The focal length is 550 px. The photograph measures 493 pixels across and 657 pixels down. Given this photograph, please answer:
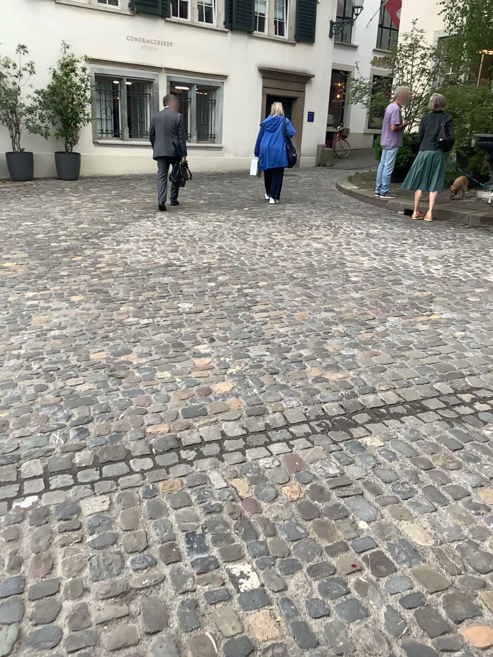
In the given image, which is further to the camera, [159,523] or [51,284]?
[51,284]

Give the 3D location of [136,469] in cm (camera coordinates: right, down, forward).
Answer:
(-45, 61, 227)

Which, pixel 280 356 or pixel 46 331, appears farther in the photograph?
pixel 46 331

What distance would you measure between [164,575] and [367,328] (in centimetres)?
241

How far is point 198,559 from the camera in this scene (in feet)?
5.87

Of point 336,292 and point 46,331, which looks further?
point 336,292

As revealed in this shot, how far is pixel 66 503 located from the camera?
2066mm

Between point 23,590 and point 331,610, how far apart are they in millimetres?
927

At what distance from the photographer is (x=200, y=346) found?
343 centimetres

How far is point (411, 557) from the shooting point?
5.88ft

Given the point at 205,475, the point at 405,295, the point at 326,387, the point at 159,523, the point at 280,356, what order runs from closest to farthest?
the point at 159,523 < the point at 205,475 < the point at 326,387 < the point at 280,356 < the point at 405,295

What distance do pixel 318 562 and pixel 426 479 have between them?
656mm

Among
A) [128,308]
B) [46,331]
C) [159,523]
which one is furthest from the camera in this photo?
[128,308]

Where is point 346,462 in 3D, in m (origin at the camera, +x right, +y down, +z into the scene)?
(0.43, 0.59, 2.32)

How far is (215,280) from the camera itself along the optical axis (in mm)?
4801

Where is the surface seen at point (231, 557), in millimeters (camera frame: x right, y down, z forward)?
(-47, 774, 1803)

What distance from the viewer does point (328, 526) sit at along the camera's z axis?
1940mm

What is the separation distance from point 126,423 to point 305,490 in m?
0.94

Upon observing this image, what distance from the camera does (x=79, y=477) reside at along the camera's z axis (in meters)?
2.22

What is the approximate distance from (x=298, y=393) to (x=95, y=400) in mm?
1049

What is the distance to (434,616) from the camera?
158 centimetres

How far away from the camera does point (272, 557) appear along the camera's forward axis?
5.92ft

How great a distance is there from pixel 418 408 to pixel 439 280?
2.38 meters
